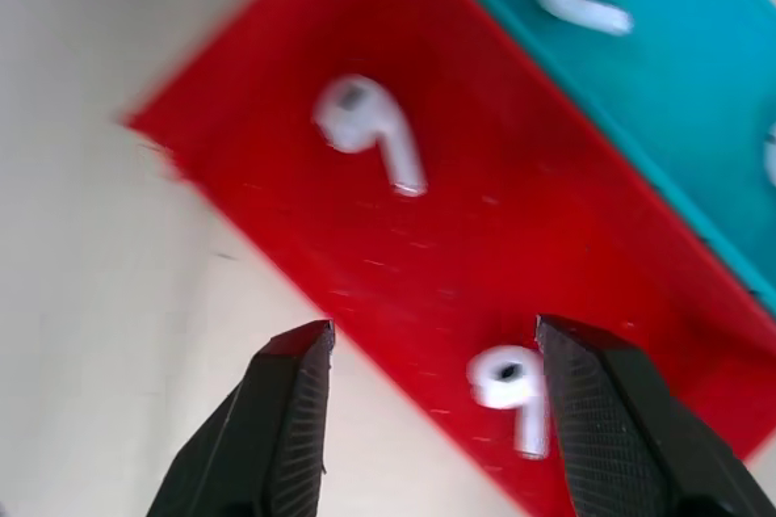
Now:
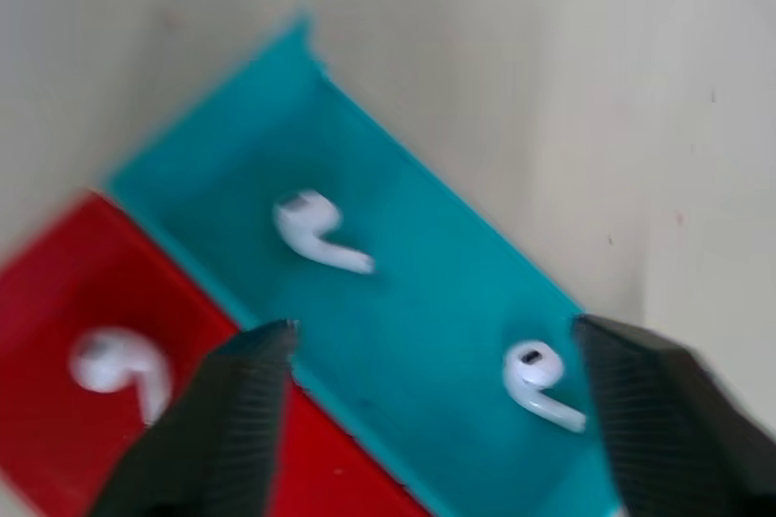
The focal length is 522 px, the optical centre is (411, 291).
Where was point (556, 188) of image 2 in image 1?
out of view
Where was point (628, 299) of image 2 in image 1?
out of view
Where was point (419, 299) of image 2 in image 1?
[675, 68]
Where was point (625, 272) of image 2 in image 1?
out of view
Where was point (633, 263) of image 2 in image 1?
out of view
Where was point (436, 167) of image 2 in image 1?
out of view
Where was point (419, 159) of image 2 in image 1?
out of view
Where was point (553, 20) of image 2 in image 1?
out of view
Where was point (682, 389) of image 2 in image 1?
on the gripper
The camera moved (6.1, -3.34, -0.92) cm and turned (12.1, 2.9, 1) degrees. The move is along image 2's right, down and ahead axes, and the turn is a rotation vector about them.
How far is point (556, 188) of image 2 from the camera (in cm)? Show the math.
Same point in image 1: out of view, so can't triangulate
Depth by eye: about 18.0 cm
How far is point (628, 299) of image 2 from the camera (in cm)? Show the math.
Same point in image 1: out of view, so can't triangulate
Depth by eye: about 17.4 cm
